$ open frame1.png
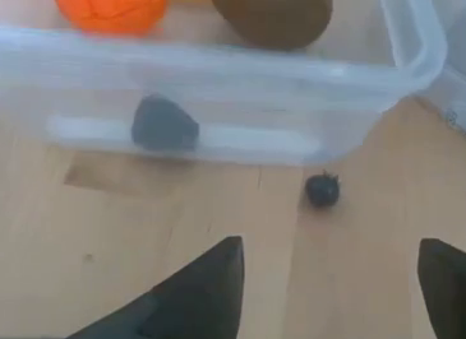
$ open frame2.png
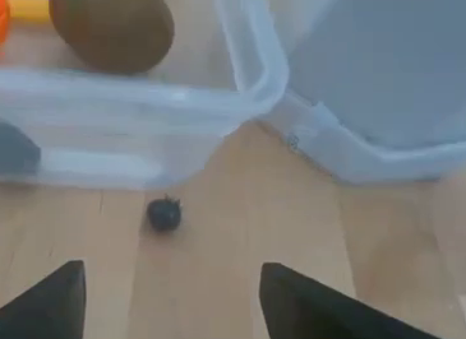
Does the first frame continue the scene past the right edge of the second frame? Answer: no
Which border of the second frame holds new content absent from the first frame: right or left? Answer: right
